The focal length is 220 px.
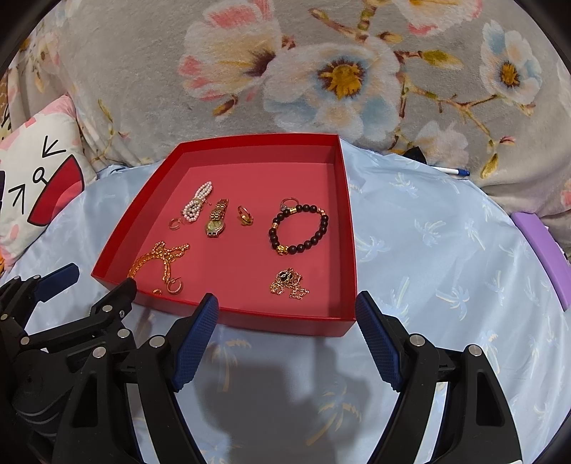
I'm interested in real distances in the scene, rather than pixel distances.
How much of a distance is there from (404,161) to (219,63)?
34.3 centimetres

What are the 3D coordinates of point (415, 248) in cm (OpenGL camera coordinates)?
(14.1, -0.9, -21.5)

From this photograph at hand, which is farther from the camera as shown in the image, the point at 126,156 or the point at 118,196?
the point at 126,156

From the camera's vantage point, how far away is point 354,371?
145 millimetres

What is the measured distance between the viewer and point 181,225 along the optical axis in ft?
0.822

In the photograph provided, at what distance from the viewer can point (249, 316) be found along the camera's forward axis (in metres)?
0.138

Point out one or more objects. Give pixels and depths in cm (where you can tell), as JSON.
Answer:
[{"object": "white pen", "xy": [451, 171], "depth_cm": 32.6}, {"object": "thinner gold chain", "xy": [288, 281]}, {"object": "grey floral blanket", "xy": [321, 70], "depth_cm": 25.2}]

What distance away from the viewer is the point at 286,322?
139mm

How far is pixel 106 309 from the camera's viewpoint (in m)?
0.086

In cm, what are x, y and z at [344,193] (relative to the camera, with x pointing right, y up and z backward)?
(5.6, 4.5, -20.7)

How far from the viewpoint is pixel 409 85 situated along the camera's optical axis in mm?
239

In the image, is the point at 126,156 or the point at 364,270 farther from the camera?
the point at 126,156

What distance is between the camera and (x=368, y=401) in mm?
126

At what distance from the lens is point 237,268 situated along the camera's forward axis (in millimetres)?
210

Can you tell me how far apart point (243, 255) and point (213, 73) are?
29.4 centimetres

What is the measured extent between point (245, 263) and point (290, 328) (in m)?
0.086

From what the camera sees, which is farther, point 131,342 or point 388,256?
point 388,256

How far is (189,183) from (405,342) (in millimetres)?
328
